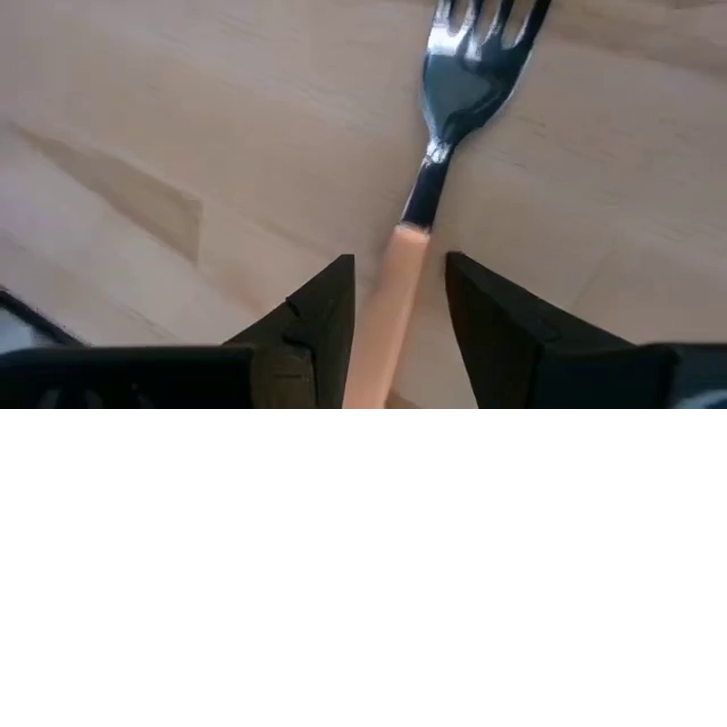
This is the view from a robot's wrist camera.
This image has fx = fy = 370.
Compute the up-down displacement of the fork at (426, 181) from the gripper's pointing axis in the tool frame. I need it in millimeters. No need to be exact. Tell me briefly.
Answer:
About 26 mm up.
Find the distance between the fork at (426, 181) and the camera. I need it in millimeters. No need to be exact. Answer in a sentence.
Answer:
That's 104 mm.
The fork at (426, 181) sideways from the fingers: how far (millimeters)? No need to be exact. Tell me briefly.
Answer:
5 mm right, approximately.
